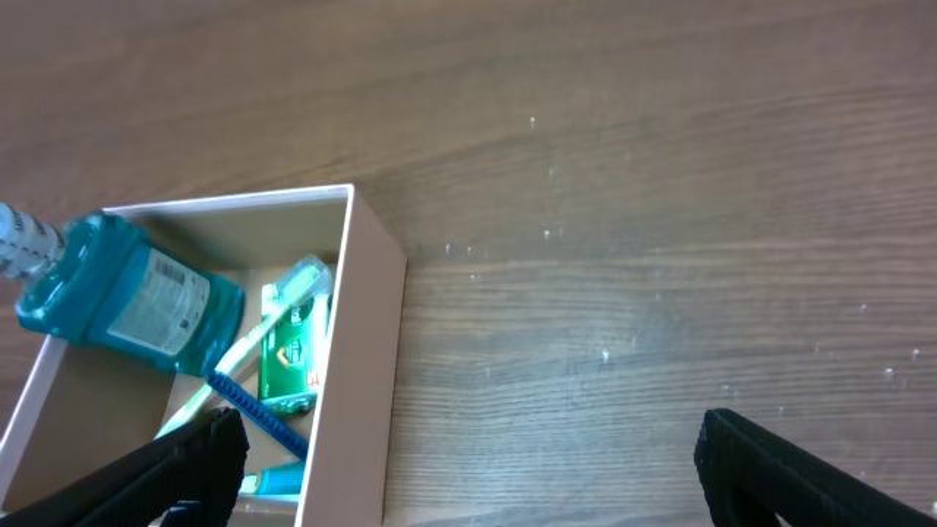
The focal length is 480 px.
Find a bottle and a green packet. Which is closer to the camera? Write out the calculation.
Bottle: at (112, 294), depth ≈ 28.0 cm
Green packet: at (290, 378), depth ≈ 32.0 cm
Depths: 28.0 < 32.0
Closer: bottle
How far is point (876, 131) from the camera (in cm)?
33.6
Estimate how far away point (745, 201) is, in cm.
33.4
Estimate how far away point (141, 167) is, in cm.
49.1
